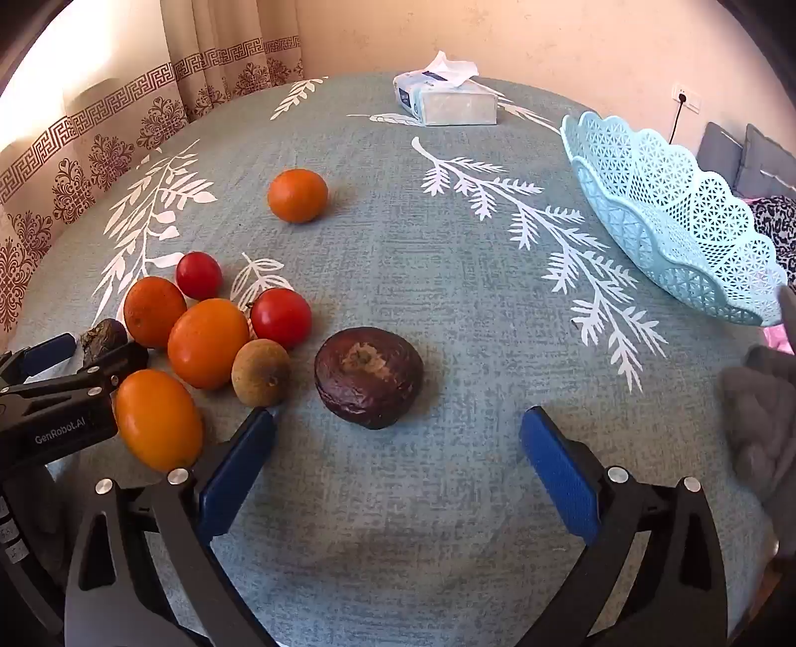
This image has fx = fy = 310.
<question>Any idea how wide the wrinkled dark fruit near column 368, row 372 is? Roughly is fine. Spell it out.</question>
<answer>Four centimetres.</answer>
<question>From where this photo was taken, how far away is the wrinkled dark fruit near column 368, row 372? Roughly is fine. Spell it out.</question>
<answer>Ten centimetres.</answer>
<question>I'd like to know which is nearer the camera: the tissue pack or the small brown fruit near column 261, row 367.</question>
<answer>The small brown fruit.</answer>
